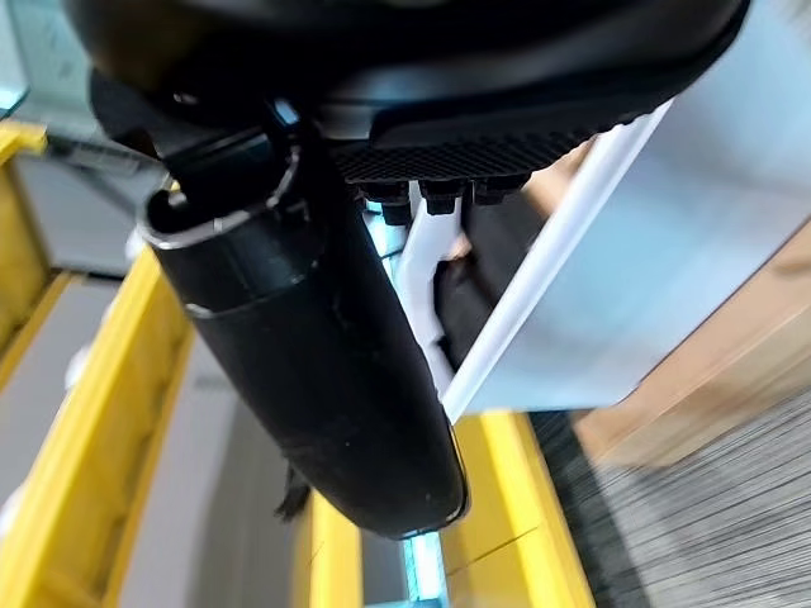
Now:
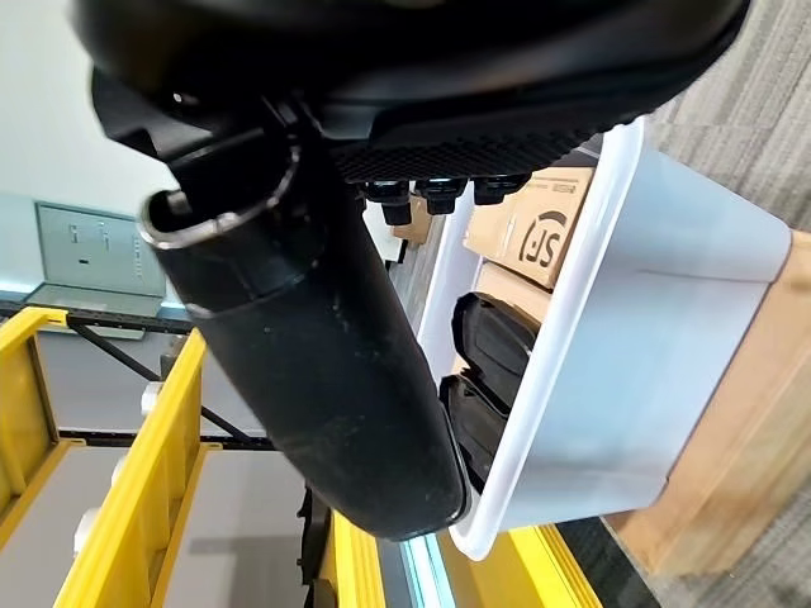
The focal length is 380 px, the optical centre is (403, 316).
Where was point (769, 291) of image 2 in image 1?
out of view
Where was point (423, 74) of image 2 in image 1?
on the gripper
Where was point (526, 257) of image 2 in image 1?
hidden
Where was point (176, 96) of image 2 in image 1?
on the gripper
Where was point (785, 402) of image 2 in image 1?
[785, 333]
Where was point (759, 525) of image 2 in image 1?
[712, 435]
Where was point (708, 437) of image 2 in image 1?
[692, 354]
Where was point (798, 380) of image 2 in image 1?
[809, 314]
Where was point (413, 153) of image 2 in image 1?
on the gripper
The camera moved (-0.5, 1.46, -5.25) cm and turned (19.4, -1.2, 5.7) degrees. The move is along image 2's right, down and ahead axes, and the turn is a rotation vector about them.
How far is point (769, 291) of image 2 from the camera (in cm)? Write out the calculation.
Same point in image 1: out of view, so can't triangulate
Estimated depth ≈ 47.6 cm
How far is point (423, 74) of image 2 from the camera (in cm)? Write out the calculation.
Same point in image 1: it moves with the camera, so can't triangulate
Estimated depth ≈ 4.9 cm
